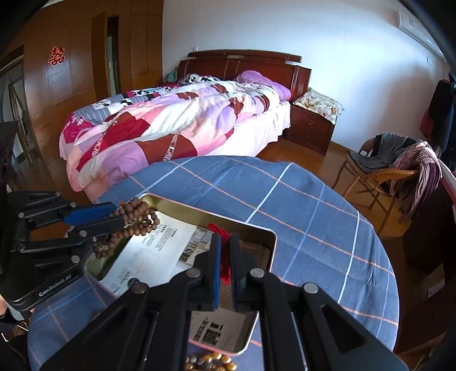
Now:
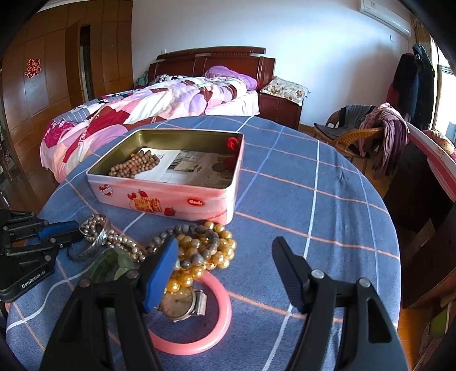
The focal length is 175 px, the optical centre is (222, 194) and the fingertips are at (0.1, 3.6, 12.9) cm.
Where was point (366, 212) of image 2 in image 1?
[377, 330]
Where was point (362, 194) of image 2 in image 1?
[382, 304]
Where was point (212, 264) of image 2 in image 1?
out of view
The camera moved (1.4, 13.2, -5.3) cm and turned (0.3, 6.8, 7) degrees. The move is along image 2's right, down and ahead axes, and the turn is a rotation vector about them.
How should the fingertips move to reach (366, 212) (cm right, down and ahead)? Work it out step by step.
In image 1: (377, 330)
Lens distortion: too large to triangulate
Depth ~ 18.3 cm
Right of the camera ~ 20.2 cm
Down from the camera ~ 2.5 cm
From the fingertips = (right, down, depth) - fingertips = (20.2, 2.5, 18.3) - (0.1, 3.6, 12.9) = (20.1, -1.1, 5.4) cm
Between the fingers? no
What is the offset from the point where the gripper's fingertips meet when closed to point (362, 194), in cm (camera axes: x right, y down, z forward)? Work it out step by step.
In image 1: (382, 304)
Lens distortion: too large to triangulate
Depth ~ 21.2 cm
Right of the camera ~ 22.1 cm
Down from the camera ~ -0.1 cm
From the fingertips = (right, down, depth) - fingertips = (22.1, -0.1, 21.2) - (0.1, 3.6, 12.9) = (22.0, -3.7, 8.3) cm
Between the fingers? no
